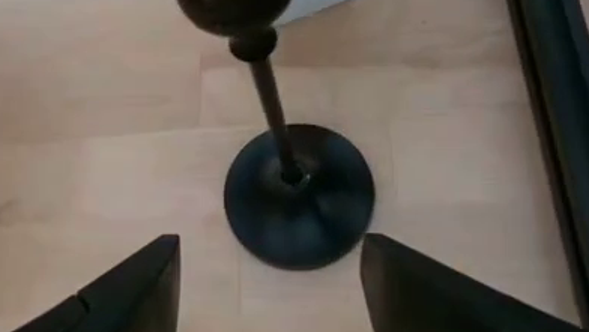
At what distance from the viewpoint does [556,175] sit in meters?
0.229

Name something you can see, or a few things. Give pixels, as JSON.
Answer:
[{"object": "black candle stick holder", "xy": [268, 92]}]

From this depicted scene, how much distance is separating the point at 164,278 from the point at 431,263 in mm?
48

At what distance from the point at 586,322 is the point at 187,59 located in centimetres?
22.0

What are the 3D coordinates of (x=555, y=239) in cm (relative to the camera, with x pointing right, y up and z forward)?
(10.9, -3.1, 22.5)

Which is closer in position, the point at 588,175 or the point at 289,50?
the point at 588,175

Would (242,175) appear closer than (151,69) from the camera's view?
Yes

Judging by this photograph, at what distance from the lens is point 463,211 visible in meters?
0.233

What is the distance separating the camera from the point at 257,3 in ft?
0.279

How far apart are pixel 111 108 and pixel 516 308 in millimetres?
237

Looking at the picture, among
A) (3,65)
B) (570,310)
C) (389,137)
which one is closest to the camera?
(570,310)

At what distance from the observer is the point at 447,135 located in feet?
0.809

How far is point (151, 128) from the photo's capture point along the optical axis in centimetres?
25.7

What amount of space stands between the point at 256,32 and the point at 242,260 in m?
0.148

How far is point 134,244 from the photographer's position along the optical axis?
234 millimetres

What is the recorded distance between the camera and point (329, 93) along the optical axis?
259 millimetres

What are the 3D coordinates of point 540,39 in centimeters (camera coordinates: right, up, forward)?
(11.2, 5.8, 24.6)

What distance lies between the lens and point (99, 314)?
0.066 meters
